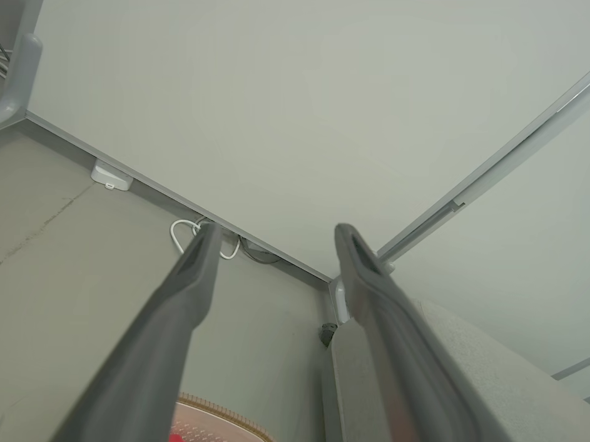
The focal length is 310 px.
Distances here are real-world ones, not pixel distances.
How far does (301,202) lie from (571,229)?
787 mm

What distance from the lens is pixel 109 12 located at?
0.552 meters

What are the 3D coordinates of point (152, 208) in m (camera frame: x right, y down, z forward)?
(-0.380, -0.034, 0.809)

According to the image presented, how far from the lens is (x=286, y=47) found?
1.965ft

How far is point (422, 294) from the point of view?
1040 mm

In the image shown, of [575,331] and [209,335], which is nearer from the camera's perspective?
[209,335]

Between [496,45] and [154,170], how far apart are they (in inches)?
31.74

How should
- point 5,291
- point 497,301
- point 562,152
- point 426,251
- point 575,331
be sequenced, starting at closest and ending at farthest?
point 5,291, point 562,152, point 426,251, point 497,301, point 575,331

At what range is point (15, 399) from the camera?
401mm

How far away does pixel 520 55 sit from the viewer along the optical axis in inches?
24.11

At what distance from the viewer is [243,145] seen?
2.364 feet

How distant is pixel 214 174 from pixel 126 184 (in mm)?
238

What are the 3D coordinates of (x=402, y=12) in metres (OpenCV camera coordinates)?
(0.207, -0.399, 0.567)

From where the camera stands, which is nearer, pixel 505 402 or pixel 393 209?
pixel 505 402

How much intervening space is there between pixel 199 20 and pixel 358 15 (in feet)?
1.007

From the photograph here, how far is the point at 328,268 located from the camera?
0.967m

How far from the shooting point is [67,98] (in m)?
0.643

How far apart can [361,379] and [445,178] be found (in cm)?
52.4

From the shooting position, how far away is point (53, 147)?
0.731 meters

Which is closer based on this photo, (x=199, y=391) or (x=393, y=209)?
(x=199, y=391)

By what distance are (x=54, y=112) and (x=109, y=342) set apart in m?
0.526

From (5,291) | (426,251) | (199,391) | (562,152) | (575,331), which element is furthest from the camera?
(575,331)

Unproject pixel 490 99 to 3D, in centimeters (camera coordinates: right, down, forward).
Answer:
(43.4, -27.1, 66.7)
